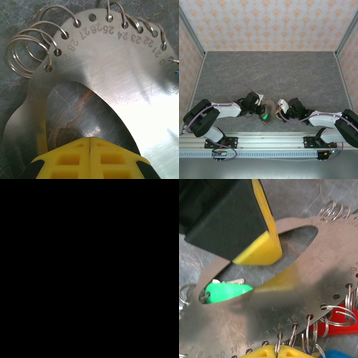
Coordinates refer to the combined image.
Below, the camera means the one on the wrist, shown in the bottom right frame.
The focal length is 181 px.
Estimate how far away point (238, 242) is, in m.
0.120
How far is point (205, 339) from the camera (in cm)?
12.1
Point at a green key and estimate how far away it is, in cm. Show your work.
Position in the image: (223, 291)
Edges: (204, 293), (249, 285)
Span in pixels = sqrt((249 - 204)^2 + (293 - 285)^2) = 46 px
Actual span: about 3.9 cm
Depth = focal length * actual span / span in pixels = 181 * 3.9 / 46 = 15.3 cm
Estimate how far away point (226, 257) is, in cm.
12.7
